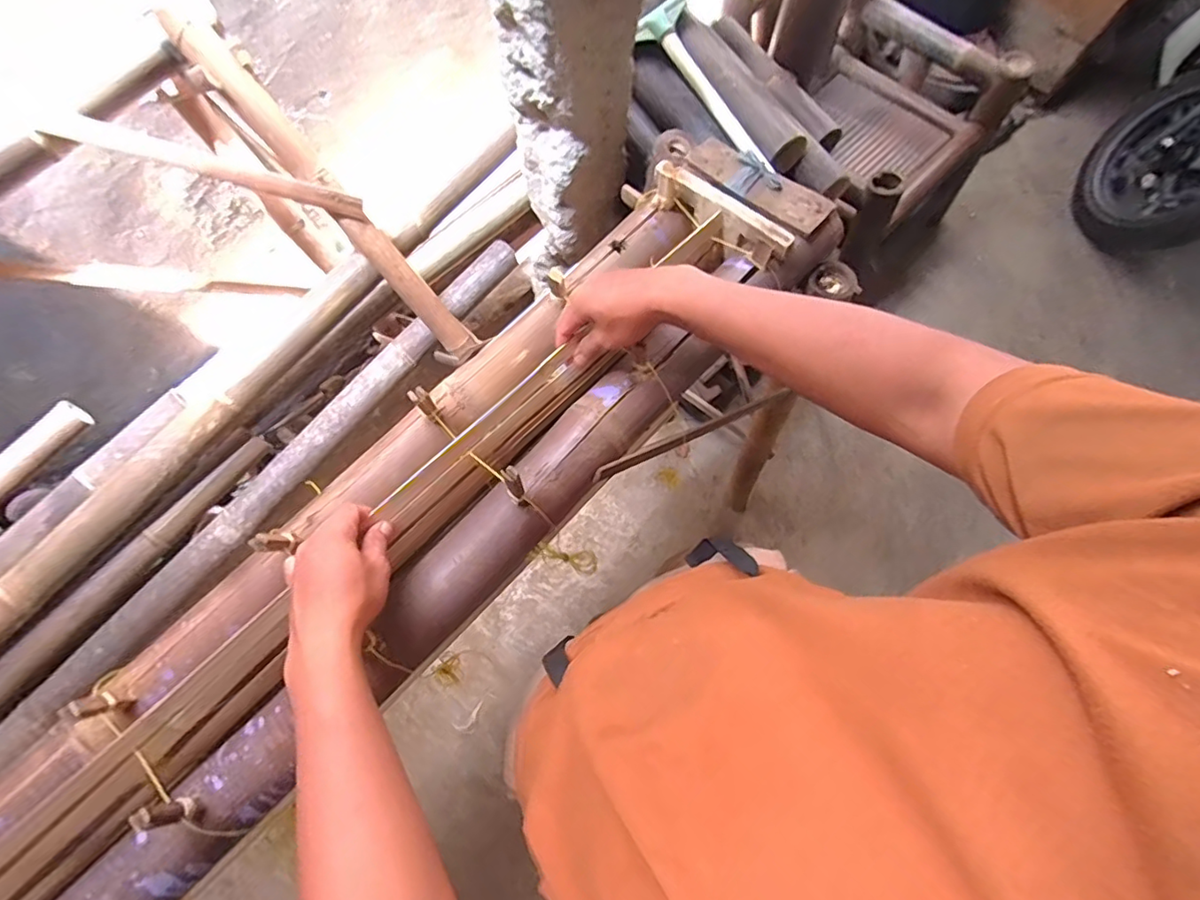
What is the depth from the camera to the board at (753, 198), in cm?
65.7
